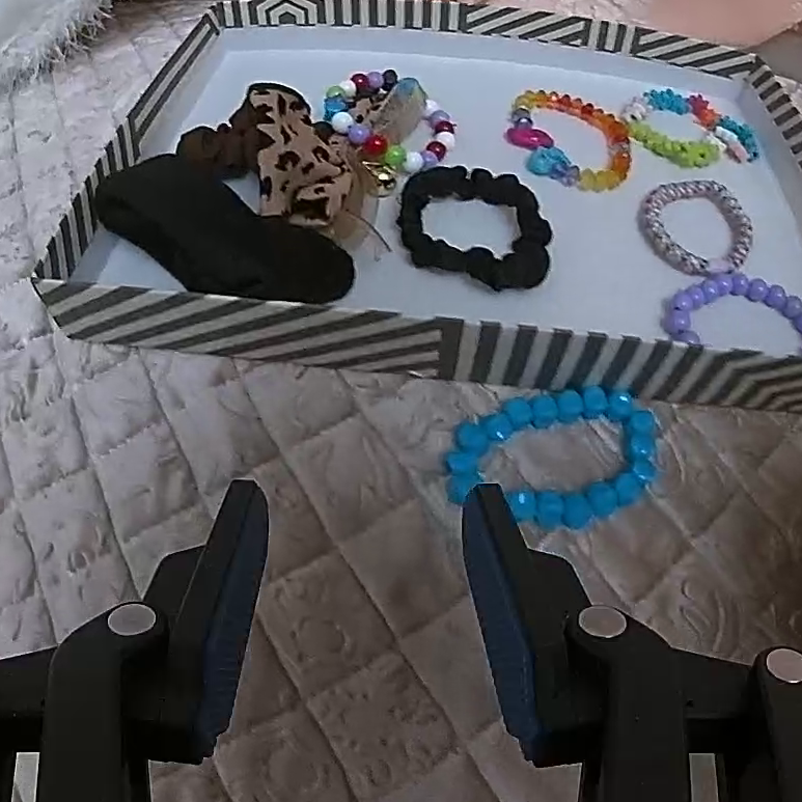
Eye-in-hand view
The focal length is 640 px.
If this photo were printed on thin paper, held up to a light and viewed from the back, on which side would the black scrunchie be: right or left? Answer: left
Is the black scrunchie neither left of the centre nor in the exact middle of the photo? Answer: yes
